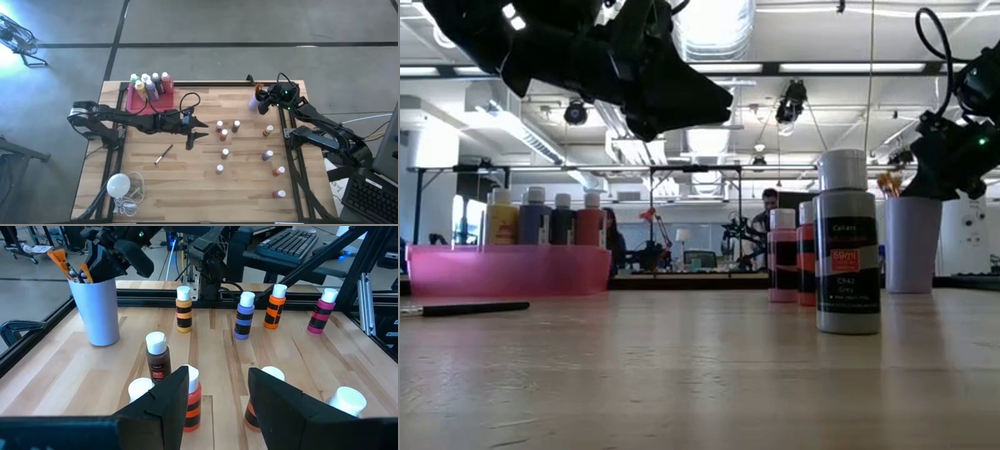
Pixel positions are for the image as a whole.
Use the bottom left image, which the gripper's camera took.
> side-to-side offset of the brush cup located at <98, 310> from fingertips
193 millimetres left.
